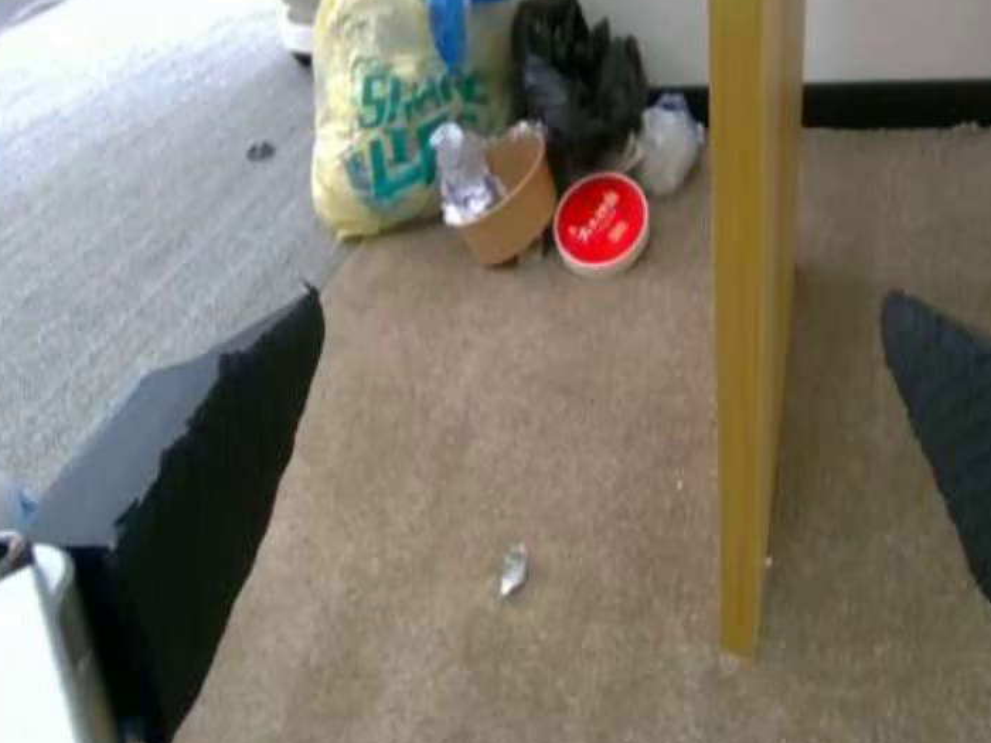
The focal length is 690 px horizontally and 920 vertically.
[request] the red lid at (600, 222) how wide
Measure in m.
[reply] about 0.116 metres
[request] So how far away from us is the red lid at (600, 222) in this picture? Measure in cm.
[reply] about 83.5 centimetres
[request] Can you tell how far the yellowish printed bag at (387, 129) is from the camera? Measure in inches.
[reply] about 35.2 inches
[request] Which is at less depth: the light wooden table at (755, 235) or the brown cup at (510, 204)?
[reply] the light wooden table
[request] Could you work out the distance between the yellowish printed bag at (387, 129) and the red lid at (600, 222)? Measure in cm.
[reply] about 29.7 centimetres
